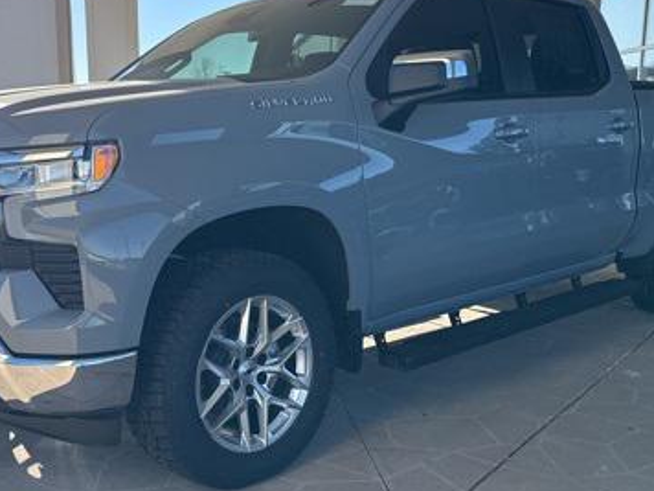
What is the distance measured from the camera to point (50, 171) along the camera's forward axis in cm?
268

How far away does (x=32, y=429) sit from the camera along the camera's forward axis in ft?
9.37

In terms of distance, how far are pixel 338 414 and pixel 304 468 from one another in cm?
68

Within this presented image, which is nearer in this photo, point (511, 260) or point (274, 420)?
point (274, 420)

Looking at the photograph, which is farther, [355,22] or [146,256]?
[355,22]

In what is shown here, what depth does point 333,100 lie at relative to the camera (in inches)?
135

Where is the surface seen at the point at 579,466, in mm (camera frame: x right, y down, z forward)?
(1078, 950, 3647)

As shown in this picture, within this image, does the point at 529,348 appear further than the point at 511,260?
Yes

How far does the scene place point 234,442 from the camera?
10.7 feet

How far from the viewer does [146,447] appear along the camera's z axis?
309 centimetres

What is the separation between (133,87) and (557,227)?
2.44 meters

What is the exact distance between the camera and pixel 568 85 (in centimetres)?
484

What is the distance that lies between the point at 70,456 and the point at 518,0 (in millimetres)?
3299

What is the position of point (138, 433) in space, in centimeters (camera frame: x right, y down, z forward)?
(-71, 71, 305)

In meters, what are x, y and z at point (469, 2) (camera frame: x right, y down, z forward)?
(0.69, -1.19, 4.30)

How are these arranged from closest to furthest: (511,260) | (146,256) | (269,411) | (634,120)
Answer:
(146,256), (269,411), (511,260), (634,120)

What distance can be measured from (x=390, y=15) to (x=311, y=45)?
370 mm

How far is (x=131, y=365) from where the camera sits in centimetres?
279

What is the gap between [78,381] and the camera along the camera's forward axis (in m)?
2.70

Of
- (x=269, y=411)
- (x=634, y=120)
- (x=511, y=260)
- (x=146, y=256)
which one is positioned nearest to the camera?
(x=146, y=256)

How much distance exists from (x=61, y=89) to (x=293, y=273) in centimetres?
120

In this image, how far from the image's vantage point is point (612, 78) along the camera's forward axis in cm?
517

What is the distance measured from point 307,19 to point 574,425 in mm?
2338
